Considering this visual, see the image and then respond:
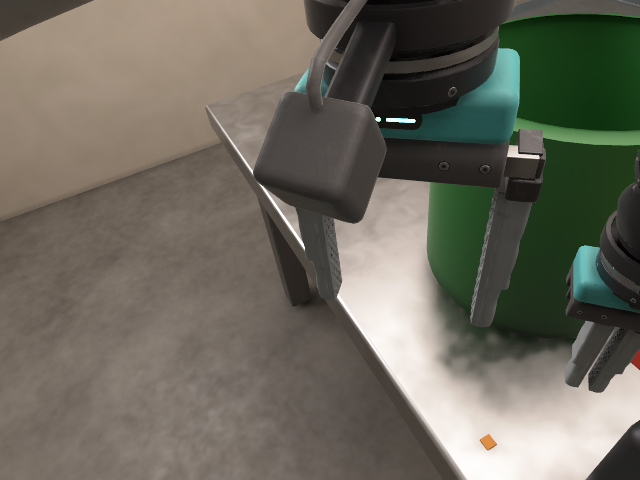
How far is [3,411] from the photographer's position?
65.58 inches

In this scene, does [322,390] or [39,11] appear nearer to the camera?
[39,11]

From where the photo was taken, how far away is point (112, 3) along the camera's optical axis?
85.09 inches

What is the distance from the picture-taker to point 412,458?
1371mm

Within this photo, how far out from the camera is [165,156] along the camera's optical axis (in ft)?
8.996

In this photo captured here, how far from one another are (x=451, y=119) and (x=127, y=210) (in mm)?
2558

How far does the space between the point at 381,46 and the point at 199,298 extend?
192.1cm

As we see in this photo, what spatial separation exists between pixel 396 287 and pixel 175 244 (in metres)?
1.670

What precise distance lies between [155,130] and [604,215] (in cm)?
255.5

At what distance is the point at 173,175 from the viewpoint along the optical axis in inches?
104.43

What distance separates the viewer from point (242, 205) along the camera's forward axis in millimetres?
2366

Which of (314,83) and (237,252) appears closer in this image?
(314,83)

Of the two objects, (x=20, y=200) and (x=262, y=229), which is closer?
(x=262, y=229)

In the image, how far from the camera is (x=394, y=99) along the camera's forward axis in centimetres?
14.6

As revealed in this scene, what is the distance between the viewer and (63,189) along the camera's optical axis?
101.85 inches

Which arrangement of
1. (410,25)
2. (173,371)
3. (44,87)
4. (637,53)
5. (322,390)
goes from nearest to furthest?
(410,25) < (637,53) < (322,390) < (173,371) < (44,87)

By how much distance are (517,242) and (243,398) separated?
5.020ft

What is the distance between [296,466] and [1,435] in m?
1.082

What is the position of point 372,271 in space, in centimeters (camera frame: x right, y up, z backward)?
(9.4, -5.7, -80.6)

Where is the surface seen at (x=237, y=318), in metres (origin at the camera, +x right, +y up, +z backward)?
(-0.339, -0.322, -1.837)

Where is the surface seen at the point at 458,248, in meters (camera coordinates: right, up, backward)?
(0.201, -0.012, -0.651)

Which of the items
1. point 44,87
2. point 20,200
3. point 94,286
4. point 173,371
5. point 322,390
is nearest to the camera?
point 322,390

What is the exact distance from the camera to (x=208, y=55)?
2501 millimetres
